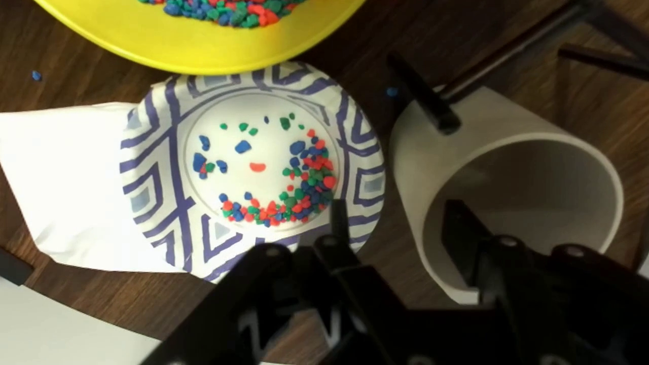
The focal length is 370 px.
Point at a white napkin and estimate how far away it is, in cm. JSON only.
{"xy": [59, 142], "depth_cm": 23.9}
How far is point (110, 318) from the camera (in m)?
0.32
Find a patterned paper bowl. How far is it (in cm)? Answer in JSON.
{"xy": [190, 104], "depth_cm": 20.9}
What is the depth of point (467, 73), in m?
0.13
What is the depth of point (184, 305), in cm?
31.0
